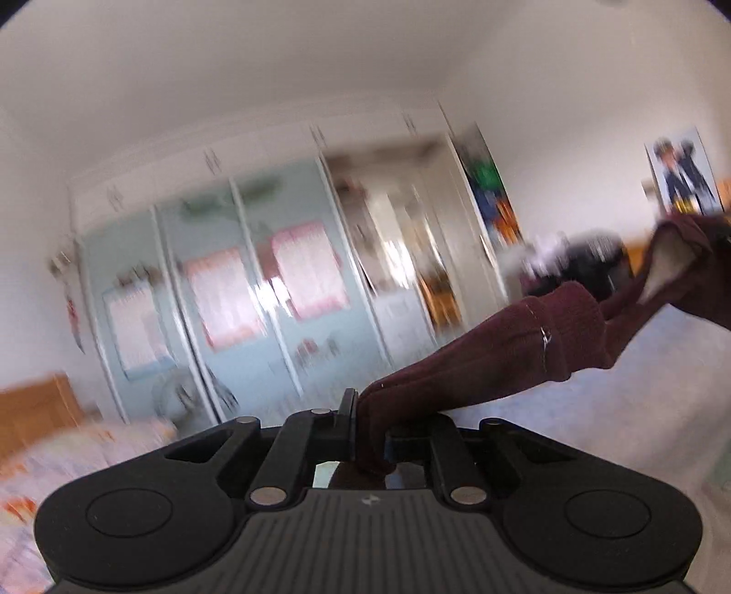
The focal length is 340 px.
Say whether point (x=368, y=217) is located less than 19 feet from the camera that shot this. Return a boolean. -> true
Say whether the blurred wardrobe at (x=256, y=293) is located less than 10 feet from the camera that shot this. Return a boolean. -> true
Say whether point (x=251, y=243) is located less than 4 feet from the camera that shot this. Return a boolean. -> false
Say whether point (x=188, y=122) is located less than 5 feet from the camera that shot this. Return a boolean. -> false
